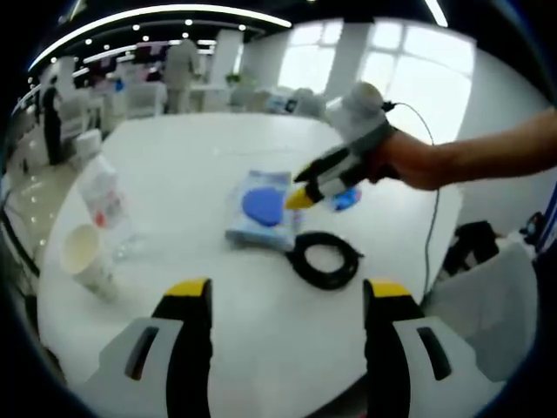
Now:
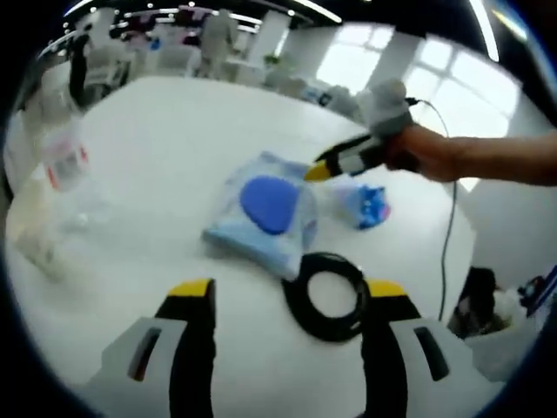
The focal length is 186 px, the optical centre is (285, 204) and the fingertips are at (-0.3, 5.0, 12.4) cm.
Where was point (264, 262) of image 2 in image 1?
[272, 244]
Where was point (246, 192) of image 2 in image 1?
[245, 201]
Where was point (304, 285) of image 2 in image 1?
[302, 254]
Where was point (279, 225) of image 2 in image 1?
[275, 218]
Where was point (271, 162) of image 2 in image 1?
[258, 176]
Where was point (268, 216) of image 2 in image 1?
[265, 214]
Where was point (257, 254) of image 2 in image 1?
[267, 240]
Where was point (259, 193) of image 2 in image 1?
[255, 200]
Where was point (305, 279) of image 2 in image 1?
[302, 250]
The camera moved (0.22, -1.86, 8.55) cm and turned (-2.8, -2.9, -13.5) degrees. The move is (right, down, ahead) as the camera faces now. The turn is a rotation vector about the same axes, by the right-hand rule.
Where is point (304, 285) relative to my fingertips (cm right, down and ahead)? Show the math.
Match in image 1: (302, 254)
Lens distortion: too large to triangulate
Depth ≈ 17.4 cm
Right of the camera ≈ 1.8 cm
Down from the camera ≈ 8.1 cm
Offset = (right, down, depth) - fingertips = (1.8, 8.1, 17.4) - (-0.3, 5.0, 12.4) = (2.1, 3.1, 5.0) cm
Is that point where the fingertips would close? no
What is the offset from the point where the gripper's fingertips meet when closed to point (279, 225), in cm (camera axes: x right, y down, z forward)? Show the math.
Match in image 1: (275, 218)
Lens distortion: small
Corrected for the turn = (275, 218) rotated by (2.8, 2.9, 13.5) degrees = (282, 207)
Disparity in y = 207 - 225 = -18 px
Pixels from centre = 207 - 204 = 3 px
Depth = (focal length · move down - pixels from centre · move ahead) / disparity = (186 · (-1.86) - 3 · 8.55) / (-18) = (-345.96 - 25.65) / (-18) = -371.61 / (-18) = 20.6 cm
Right of the camera = (x - centre x) · depth / focal length = (279 - 285) · 20.6 / 186 = -0.7 cm
Down from the camera = (y - centre y) · depth / focal length = (225 - 204) · 20.6 / 186 = 2.3 cm
Offset = (right, down, depth) - fingertips = (-0.7, 2.3, 20.6) - (-0.3, 5.0, 12.4) = (-0.4, -2.7, 8.2) cm
Is that point where the fingertips would close? no
